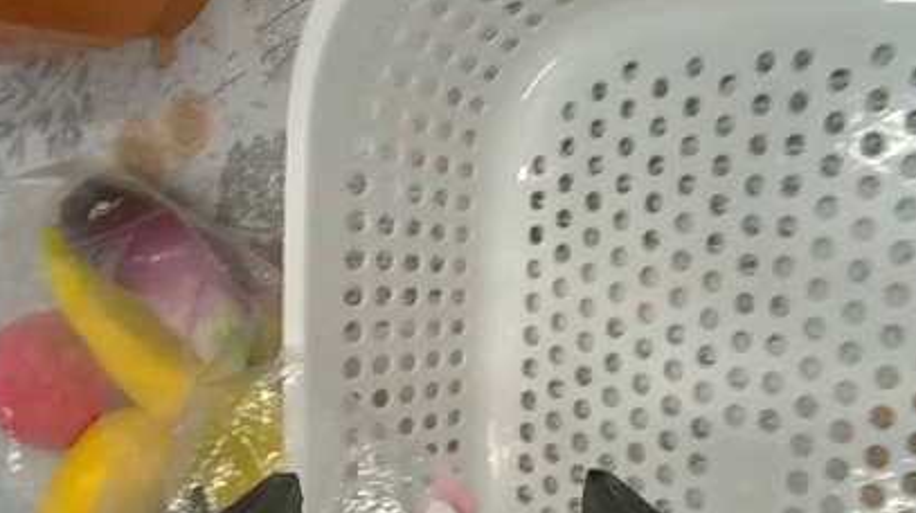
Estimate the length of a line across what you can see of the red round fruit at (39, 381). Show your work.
Real size ~ 6.4 cm
Opposite edges: (1, 331), (80, 435)
Apparent size = sqrt((80 - 1)**2 + (435 - 331)**2) = 131 px
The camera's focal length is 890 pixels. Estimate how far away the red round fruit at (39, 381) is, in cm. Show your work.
Distance = focal length * real size / apparent size = 890 * 6.4 / 131 = 43.5 cm
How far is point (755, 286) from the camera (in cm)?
27.1
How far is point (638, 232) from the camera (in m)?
0.290
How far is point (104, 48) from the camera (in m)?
0.395
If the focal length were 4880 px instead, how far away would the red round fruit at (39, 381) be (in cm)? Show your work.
Distance = focal length * real size / apparent size = 4880 * 6.4 / 131 = 238.4 cm
